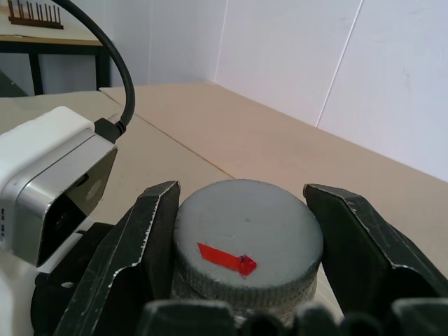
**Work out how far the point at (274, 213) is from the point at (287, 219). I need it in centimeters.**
0.5 centimeters

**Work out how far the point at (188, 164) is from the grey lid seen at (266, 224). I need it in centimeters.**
36.0 centimeters

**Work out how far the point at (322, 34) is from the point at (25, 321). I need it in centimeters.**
74.1 centimeters

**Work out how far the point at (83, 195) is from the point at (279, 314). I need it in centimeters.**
8.3 centimeters

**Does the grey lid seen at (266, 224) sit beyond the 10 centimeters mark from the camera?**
no

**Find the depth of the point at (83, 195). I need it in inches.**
4.2 inches

